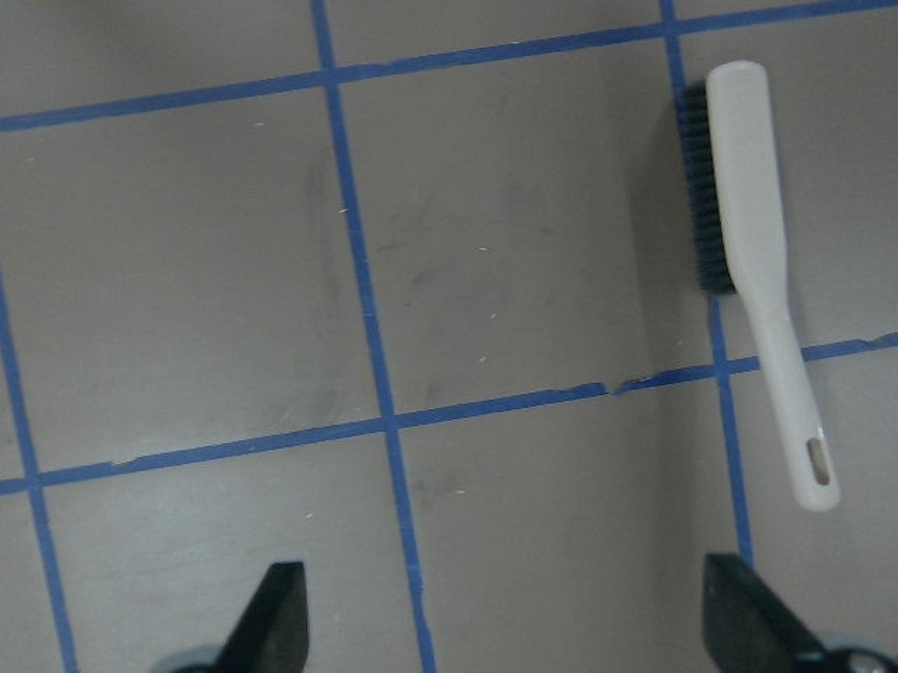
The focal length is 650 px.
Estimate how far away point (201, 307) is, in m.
0.439
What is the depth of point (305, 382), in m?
0.446
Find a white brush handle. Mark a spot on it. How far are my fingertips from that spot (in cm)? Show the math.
Where the fingertips would meet: at (500, 573), depth ≈ 16.0 cm
White brush handle: at (747, 174), depth ≈ 41.0 cm
Forward = object depth − fingertip depth = 41.0 − 16.0 = 25.0 cm
Right of the fingertips ≈ 17.5 cm
Down from the fingertips ≈ -16.2 cm
Distance = √(forward² + right² + down²) = √(25.0² + 17.5² + (-16.2)²) = 34.5 cm
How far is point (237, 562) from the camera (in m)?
0.450
